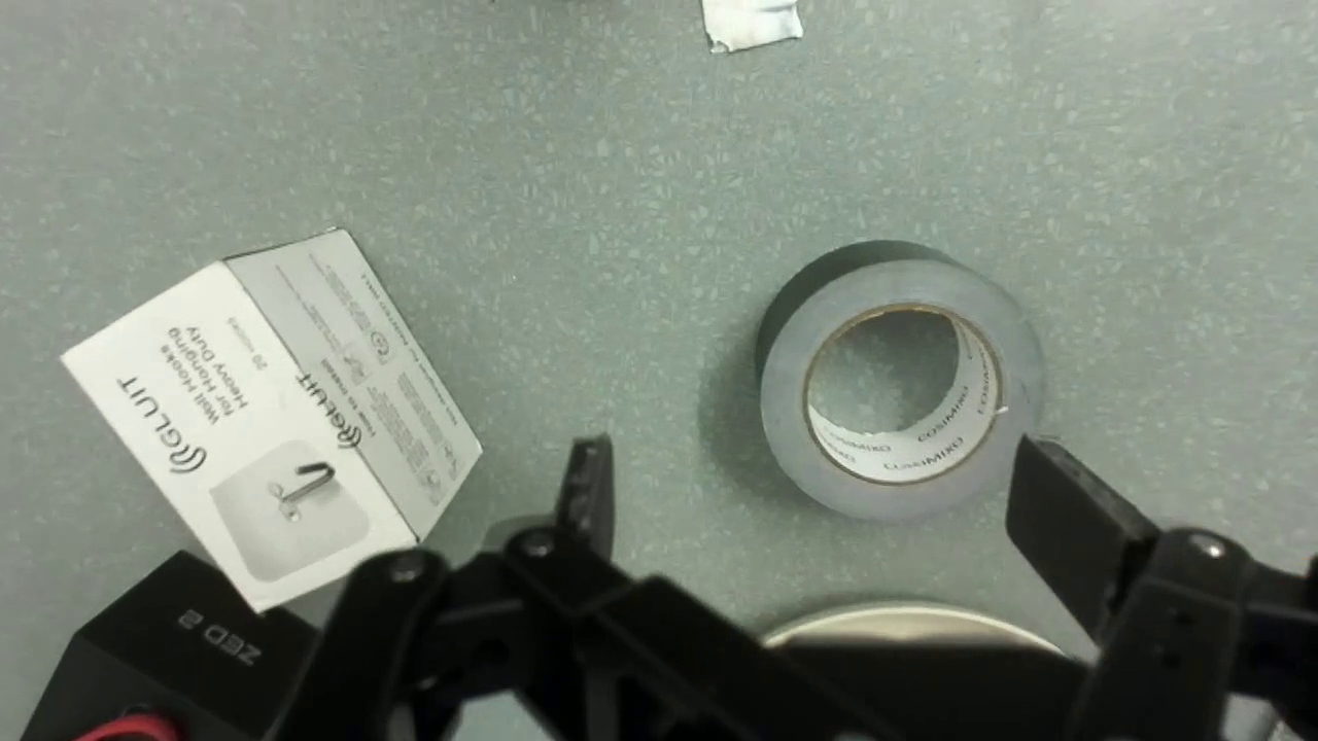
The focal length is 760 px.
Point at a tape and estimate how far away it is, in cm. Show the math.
Location: (880, 474)
Edge pixels: (761, 394), (1042, 362)
Apparent size = √((1042 - 761)² + (394 - 362)²) = 283 px
True size ≈ 11.4 cm
Depth = focal length × true size / apparent size = 760 × 11.4 / 283 = 30.6 cm
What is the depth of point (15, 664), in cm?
46.2
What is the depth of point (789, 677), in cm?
7.9
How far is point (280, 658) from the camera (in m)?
0.409
